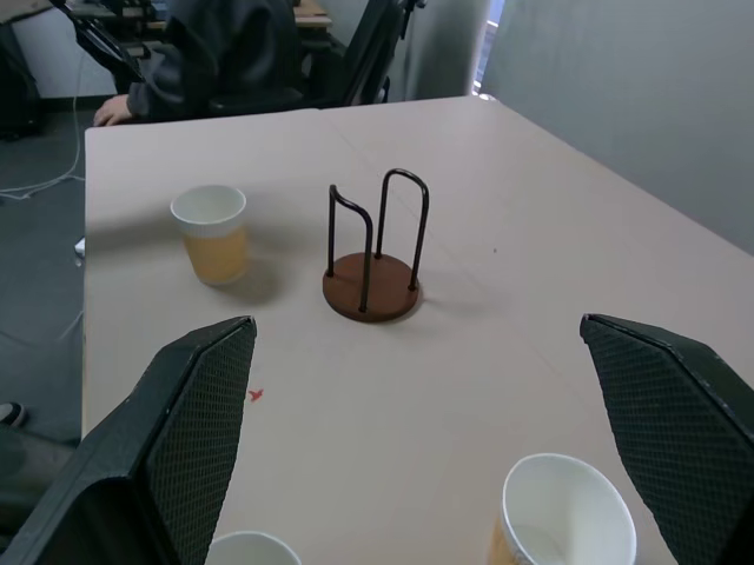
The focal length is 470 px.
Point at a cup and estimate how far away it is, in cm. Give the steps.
Pixel: (207, 212)
Edges: (208, 186), (208, 284)
Size in the image = 284 − 186 = 98 px
True size ≈ 10.1 cm
Depth = focal length × true size / size in the image = 470 × 10.1 / 98 = 48.4 cm
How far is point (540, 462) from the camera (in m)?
0.272
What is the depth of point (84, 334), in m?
0.423
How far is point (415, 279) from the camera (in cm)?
48.9
